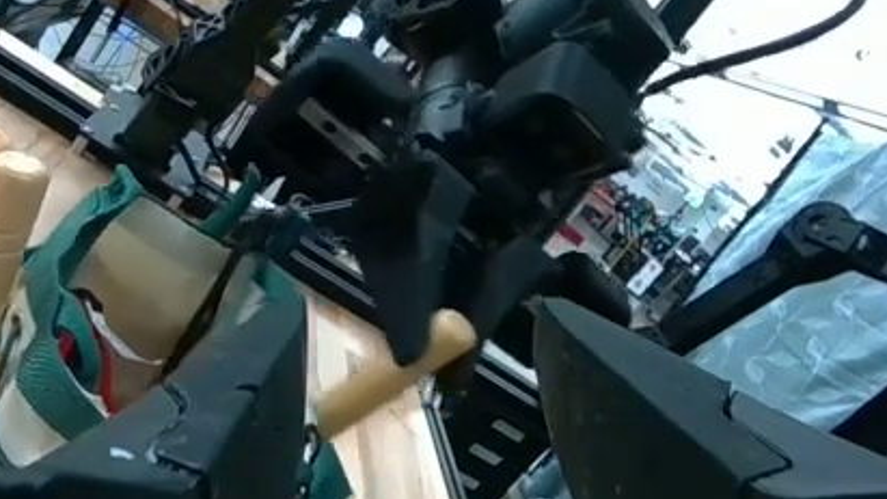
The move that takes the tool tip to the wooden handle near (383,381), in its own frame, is 0.1 centimeters left, 9.3 centimeters down and 13.0 centimeters forward.
